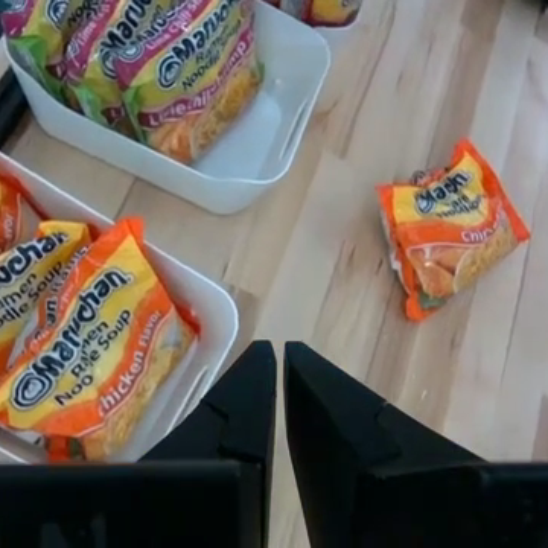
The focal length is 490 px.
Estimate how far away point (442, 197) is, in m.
0.411
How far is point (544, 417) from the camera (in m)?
0.426
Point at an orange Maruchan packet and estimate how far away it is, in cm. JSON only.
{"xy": [457, 229], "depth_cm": 39.7}
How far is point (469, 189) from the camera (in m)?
0.416
